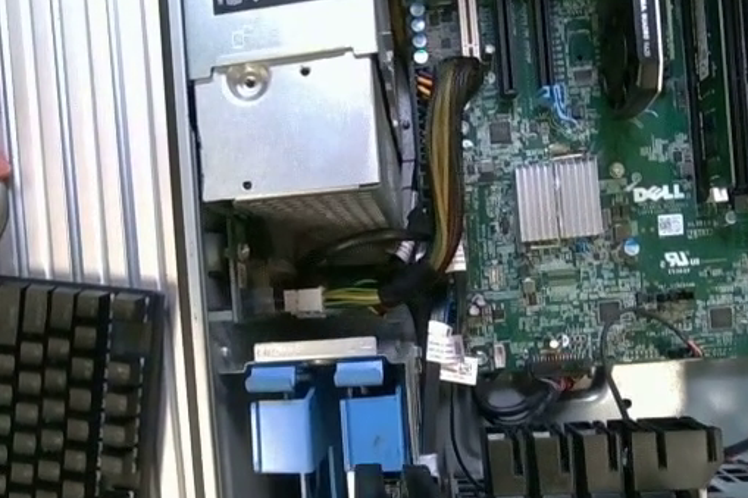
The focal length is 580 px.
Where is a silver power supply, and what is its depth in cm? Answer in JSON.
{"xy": [288, 35], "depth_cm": 19.7}
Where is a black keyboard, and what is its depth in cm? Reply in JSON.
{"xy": [60, 410], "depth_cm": 35.9}
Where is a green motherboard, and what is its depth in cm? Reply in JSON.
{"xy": [729, 271], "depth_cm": 31.5}
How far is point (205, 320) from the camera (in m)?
0.202
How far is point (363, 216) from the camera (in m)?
0.252
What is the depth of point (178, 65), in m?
0.200
